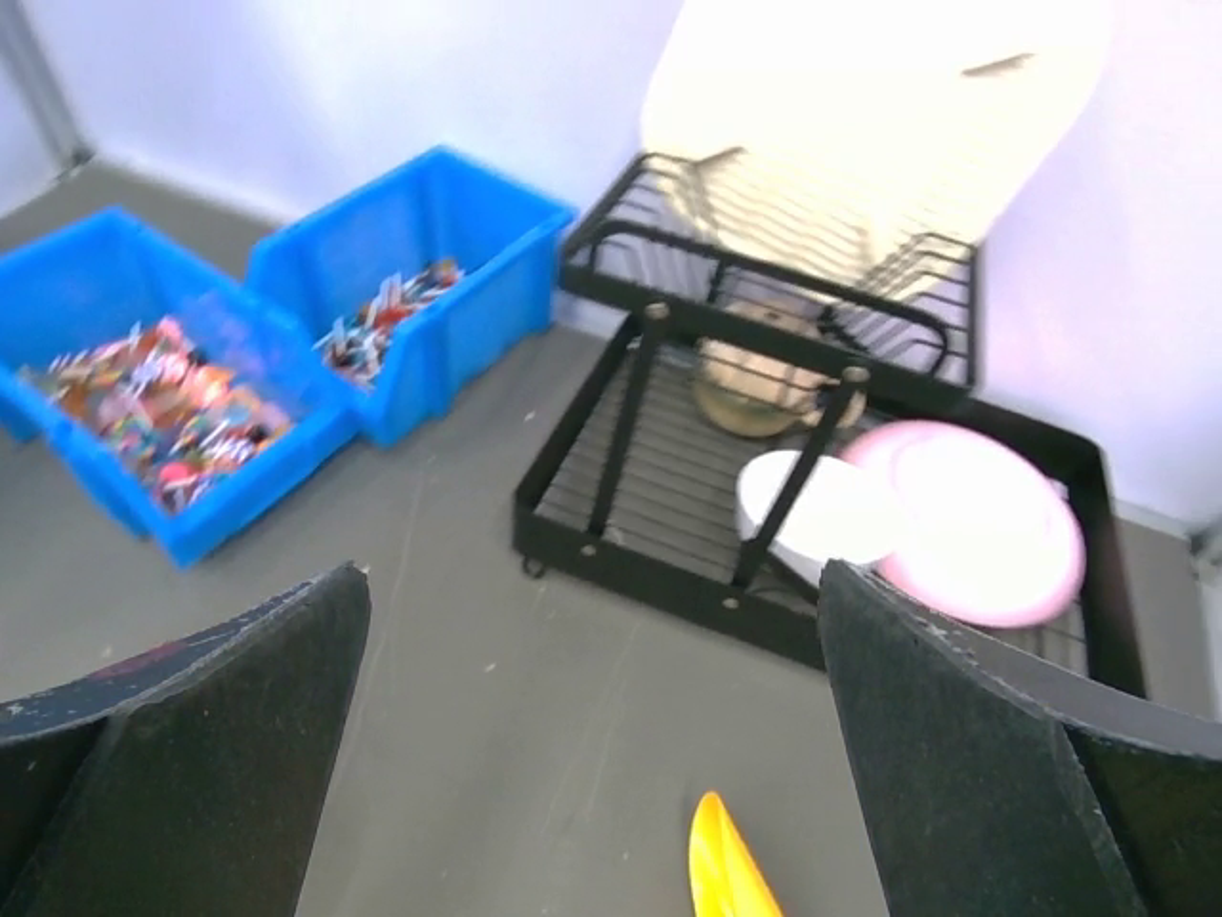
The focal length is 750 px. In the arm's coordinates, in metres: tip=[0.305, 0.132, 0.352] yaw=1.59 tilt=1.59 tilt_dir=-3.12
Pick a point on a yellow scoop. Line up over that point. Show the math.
Yellow scoop: at (728, 883)
Going straight down, the gripper lands at: (534, 912)
Error right in the image ≈ 0.096 m
Error up in the image ≈ 0.005 m
Image right, in the arm's axes = (cos(yaw), sin(yaw)) = (cos(1.59), sin(1.59)) = (-0.019, 1.000)
Image up, in the arm's axes = (-sin(yaw), cos(yaw)) = (-1.000, -0.019)
Move = error right × image right + error up × image up = 0.096 × (-0.019, 1.000) + 0.005 × (-1.000, -0.019) = (-0.007, 0.096) m
New position = tip + move = (0.305, 0.132) + (-0.007, 0.096) = (0.298, 0.228) m
Length of the move = √((-0.007)² + 0.096²) = 0.096 m
Lined up already (within 0.02 m)? 0.096 ≥ 0.02, so no
